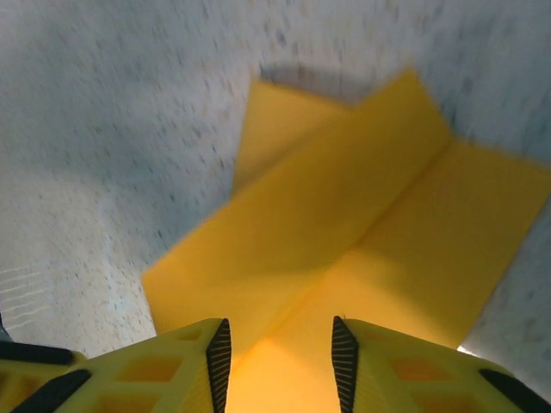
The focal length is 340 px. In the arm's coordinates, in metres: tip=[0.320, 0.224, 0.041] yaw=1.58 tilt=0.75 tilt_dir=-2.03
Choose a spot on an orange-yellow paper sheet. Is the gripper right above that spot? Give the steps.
Orange-yellow paper sheet: at (364, 215)
Where the gripper would land: (340, 298)
Gap right in the image ≈ 0.010 m
Gap up in the image ≈ 0.030 m
Image right, in the arm's axes = (cos(yaw), sin(yaw)) = (cos(1.58), sin(1.58)) = (-0.009, 1.000)
Image up, in the arm's axes = (-sin(yaw), cos(yaw)) = (-1.000, -0.009)
Move = gap right * image right + gap up * image up = 0.010 * (-0.009, 1.000) + 0.030 * (-1.000, -0.009) = (-0.030, 0.010) m
Target = tip + move = (0.320, 0.224) + (-0.030, 0.010) = (0.290, 0.234) m
Distance to move = sqrt((-0.030)^2 + 0.010^2) = 0.032 m
Lined up (within 0.02 m)? 0.032 >= 0.02, so no
